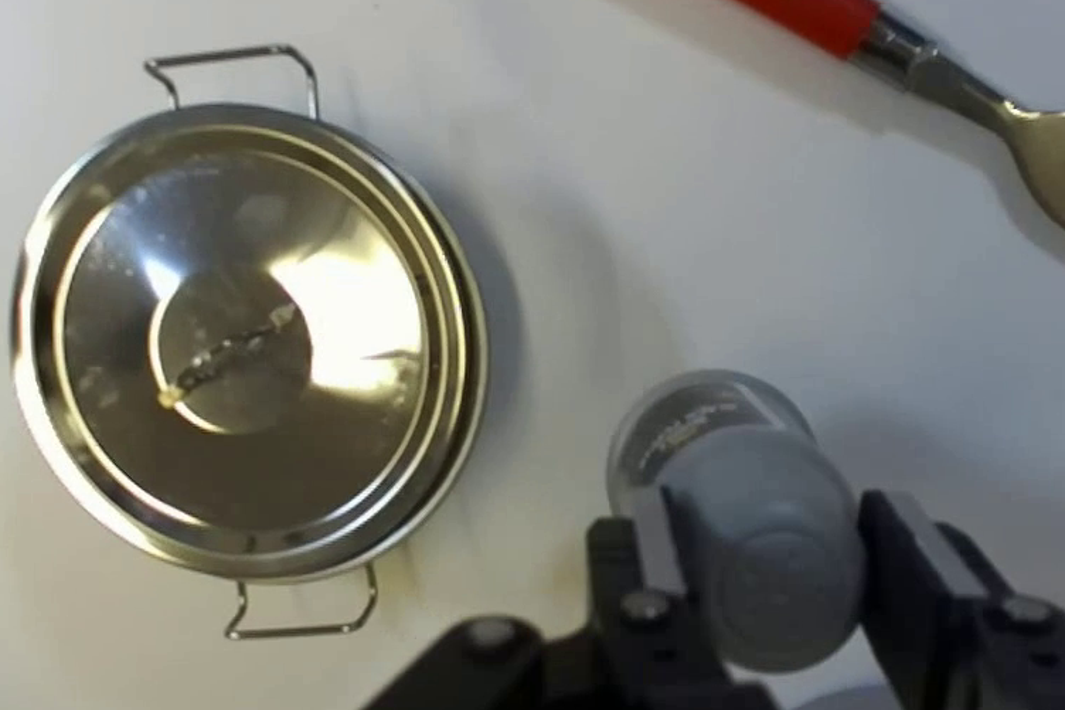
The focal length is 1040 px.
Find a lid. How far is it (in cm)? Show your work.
Pixel: (251, 342)
Endpoints: (250, 105), (250, 577)
Size in the image = 577 − 105 = 472 px
True size ≈ 10.1 cm
Distance from the camera = focal length × true size ÷ size in the image = 1040 × 10.1 ÷ 472 = 22.3 cm
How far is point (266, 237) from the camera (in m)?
0.22
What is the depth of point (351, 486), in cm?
22.6
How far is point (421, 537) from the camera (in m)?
0.26
